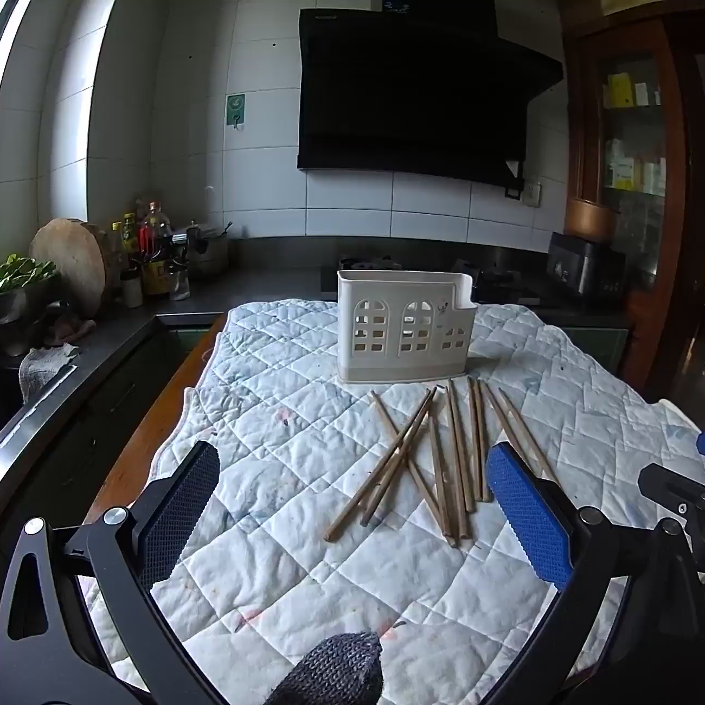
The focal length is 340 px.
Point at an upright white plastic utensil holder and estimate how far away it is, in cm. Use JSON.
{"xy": [405, 333], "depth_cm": 43.8}
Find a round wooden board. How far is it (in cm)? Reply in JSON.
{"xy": [72, 260], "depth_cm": 61.6}
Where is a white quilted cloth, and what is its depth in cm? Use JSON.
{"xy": [295, 569], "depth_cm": 21.2}
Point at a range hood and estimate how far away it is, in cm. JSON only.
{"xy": [414, 91], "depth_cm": 92.5}
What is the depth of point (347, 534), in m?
0.244
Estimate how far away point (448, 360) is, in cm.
46.8
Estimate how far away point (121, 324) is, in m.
0.699
